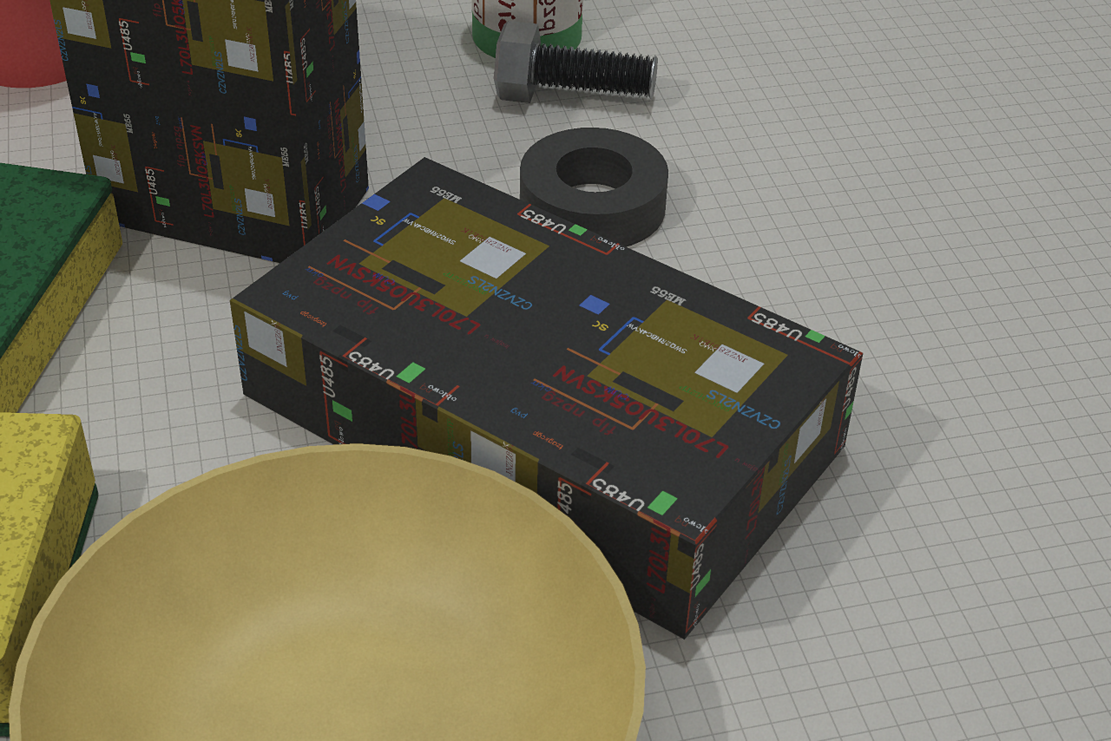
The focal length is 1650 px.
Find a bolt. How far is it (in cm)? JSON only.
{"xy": [564, 67], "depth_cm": 74.8}
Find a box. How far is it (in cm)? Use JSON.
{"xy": [555, 376], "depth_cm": 55.3}
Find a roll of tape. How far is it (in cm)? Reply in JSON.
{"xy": [601, 166], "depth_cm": 70.7}
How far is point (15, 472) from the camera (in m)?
0.526
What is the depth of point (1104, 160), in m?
0.735
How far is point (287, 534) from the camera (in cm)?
53.6
